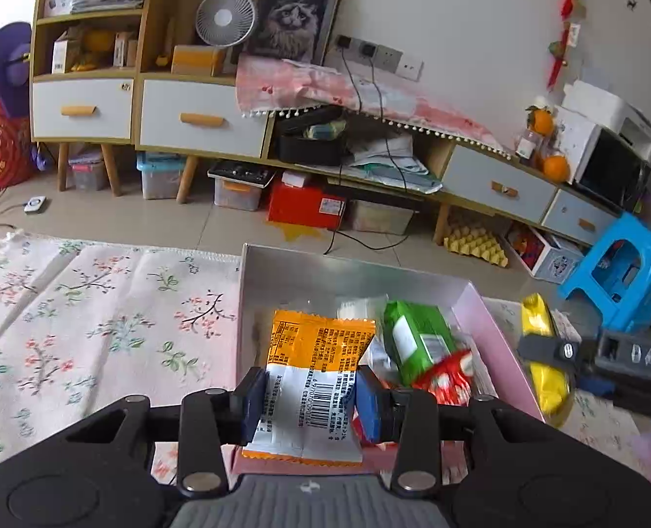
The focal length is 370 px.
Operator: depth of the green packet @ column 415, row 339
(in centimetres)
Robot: Roughly 28.4 cm
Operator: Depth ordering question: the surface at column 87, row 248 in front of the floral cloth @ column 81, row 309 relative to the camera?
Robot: No
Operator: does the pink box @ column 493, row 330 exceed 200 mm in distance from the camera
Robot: Yes
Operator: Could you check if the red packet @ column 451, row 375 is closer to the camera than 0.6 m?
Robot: Yes
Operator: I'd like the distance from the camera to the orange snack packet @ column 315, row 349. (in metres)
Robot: Roughly 0.146 m
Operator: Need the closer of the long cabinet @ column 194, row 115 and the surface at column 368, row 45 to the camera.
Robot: The long cabinet @ column 194, row 115
